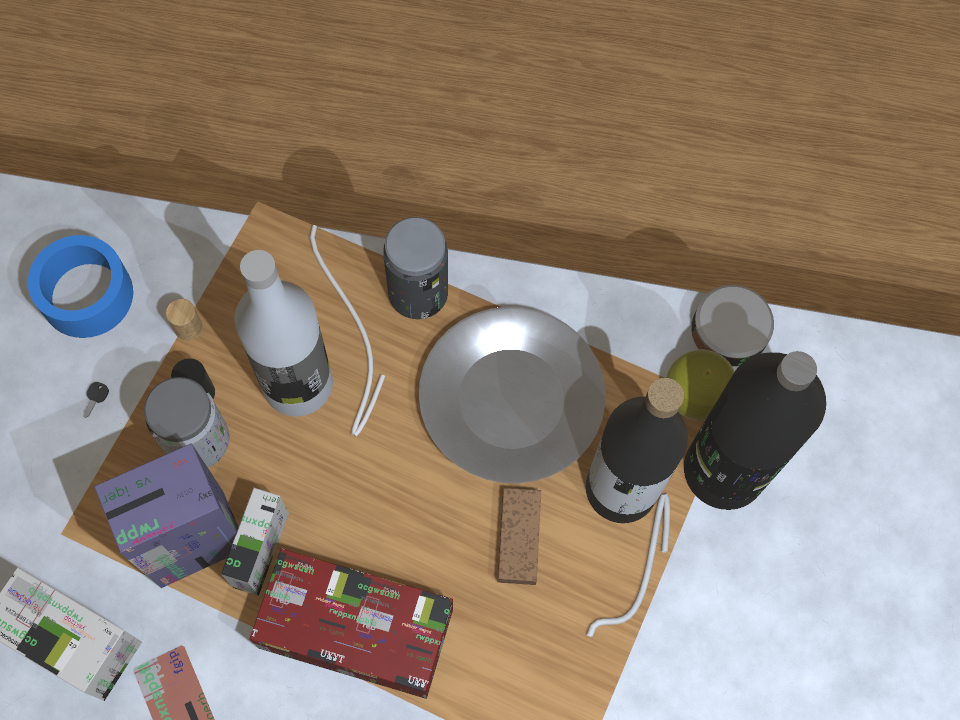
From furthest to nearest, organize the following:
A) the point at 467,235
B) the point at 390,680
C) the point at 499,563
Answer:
the point at 467,235
the point at 499,563
the point at 390,680

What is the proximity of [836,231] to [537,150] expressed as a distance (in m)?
0.517

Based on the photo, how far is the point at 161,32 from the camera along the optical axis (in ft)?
7.364

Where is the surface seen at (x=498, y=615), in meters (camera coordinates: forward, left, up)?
(1.300, -0.019, -0.259)

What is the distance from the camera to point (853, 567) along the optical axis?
1324 mm

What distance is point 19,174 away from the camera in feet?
7.026

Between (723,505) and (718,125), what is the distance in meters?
1.045

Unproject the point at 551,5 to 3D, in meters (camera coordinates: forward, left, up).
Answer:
(2.280, -0.127, 0.630)

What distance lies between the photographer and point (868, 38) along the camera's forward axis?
7.442 feet

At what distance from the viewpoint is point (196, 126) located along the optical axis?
218.0 centimetres

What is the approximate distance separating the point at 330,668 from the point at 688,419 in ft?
1.496

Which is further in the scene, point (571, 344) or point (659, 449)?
point (571, 344)

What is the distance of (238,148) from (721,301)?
1068 millimetres

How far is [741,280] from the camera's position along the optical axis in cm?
209.9

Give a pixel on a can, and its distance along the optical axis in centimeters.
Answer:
(733, 323), 137.9 centimeters

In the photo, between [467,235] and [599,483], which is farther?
[467,235]

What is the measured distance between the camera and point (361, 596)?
4.068 ft

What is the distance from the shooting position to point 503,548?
4.273ft
